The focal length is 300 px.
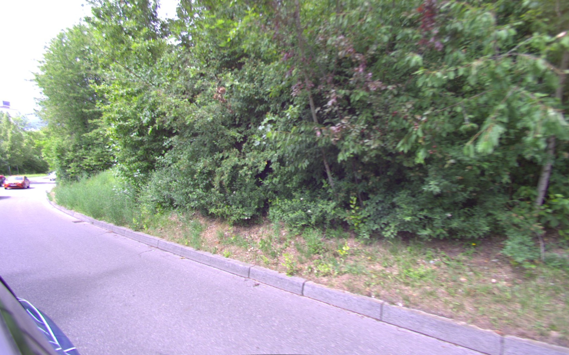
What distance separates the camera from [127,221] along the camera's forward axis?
8.48 m

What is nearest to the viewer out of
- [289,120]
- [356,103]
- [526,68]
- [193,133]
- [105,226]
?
[526,68]

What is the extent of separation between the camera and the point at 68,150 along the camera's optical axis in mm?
23308

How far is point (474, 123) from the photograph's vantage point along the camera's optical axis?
9.28 feet

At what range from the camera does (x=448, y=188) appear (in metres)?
3.19

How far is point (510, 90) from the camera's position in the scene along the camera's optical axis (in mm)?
3158

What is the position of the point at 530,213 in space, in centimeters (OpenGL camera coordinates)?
(273, -39, -323)

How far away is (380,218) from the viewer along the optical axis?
165 inches

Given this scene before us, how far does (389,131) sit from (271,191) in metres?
2.79

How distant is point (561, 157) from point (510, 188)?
28.0 inches

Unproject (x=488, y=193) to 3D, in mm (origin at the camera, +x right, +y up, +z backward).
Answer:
(2579, -198, -3662)

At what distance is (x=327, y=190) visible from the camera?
4.82 meters

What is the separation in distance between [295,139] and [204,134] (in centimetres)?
290

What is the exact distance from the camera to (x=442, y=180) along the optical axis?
10.9 ft

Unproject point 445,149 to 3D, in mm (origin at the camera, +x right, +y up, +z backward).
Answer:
(1754, 283, -3138)

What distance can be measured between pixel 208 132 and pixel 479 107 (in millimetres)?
5357

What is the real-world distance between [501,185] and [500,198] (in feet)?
0.47

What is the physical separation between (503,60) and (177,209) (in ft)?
24.7

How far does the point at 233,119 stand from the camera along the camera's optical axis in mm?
6068

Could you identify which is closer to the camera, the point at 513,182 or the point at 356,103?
the point at 513,182

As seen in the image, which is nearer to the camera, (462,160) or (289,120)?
(462,160)

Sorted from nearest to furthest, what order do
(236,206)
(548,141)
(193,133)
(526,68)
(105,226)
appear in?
(548,141), (526,68), (236,206), (193,133), (105,226)

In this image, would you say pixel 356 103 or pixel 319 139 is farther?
pixel 356 103
